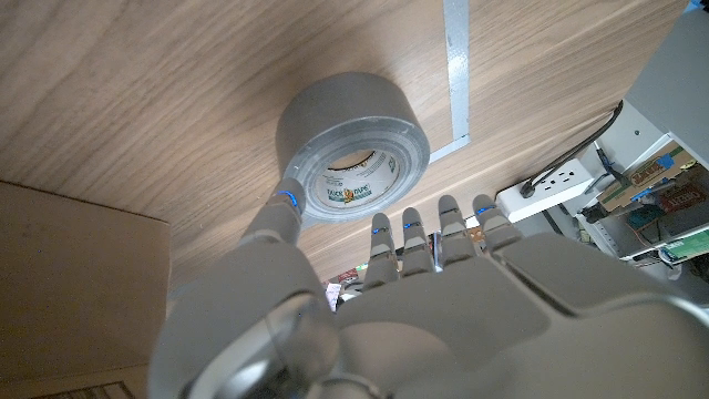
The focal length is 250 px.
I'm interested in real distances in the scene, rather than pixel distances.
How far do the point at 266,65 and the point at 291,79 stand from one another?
20mm

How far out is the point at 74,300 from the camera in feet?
0.627

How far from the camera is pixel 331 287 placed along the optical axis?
29.19 inches

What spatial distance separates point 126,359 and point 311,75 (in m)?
0.259

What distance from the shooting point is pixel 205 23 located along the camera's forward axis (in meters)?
0.145

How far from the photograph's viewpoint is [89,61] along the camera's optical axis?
0.474 feet

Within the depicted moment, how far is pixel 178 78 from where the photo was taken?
16.4cm

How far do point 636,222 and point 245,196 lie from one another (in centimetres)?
234.4

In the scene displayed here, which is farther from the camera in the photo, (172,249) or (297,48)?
(172,249)

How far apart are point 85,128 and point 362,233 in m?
0.356

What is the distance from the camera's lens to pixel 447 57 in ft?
0.676

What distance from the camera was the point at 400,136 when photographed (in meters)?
0.194

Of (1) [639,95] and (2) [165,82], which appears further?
(1) [639,95]

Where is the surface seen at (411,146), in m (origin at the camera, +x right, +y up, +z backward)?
(0.047, 0.050, -0.207)

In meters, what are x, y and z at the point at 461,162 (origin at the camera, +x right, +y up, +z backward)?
(0.150, 0.064, -0.348)

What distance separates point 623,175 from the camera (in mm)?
1277

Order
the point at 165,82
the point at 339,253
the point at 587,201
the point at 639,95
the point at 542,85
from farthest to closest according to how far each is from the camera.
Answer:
the point at 587,201 > the point at 639,95 > the point at 339,253 > the point at 542,85 > the point at 165,82

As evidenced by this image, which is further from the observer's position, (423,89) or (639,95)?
(639,95)

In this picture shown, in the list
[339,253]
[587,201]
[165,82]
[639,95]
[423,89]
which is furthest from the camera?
[587,201]

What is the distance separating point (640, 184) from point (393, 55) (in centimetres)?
171.3

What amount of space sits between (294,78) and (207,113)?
7.2 centimetres

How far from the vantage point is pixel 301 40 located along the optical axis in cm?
16.7

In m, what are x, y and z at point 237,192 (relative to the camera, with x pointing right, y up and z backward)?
(-0.129, 0.020, -0.269)
